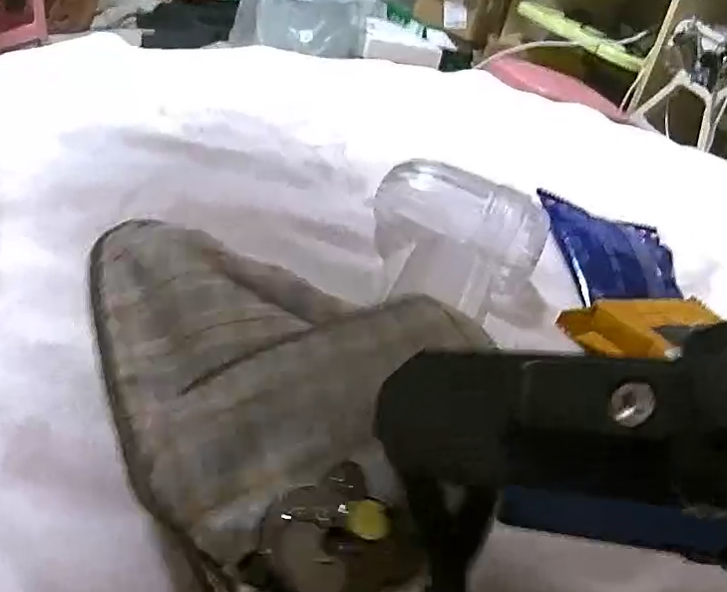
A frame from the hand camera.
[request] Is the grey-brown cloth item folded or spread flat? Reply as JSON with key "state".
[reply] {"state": "folded"}
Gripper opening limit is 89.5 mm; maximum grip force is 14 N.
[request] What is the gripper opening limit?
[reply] The gripper opening limit is 89.5 mm.
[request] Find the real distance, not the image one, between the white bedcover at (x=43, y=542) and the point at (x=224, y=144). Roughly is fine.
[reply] Roughly 19 centimeters
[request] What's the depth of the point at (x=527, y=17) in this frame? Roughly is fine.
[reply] Roughly 124 centimeters
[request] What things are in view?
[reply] Grey-brown cloth item, clear plastic container, blue packet, orange-yellow item, white sheet, black gripper
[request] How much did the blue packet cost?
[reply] Can't tell from the photo
